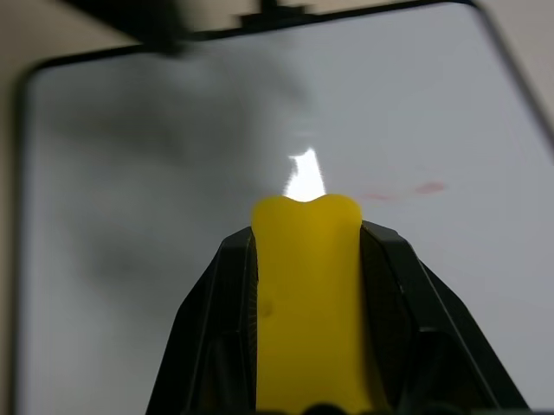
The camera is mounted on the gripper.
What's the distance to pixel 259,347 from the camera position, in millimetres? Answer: Somewhere near 79 millimetres.
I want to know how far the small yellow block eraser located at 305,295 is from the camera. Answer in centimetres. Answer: I'd say 8.4 centimetres.
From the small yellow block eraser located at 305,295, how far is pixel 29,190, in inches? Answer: Estimated: 4.9 inches.
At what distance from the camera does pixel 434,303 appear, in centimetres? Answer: About 6.5 centimetres from the camera.
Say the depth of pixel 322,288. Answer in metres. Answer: It's about 0.085 metres away.
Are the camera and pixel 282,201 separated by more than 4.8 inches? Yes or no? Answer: No
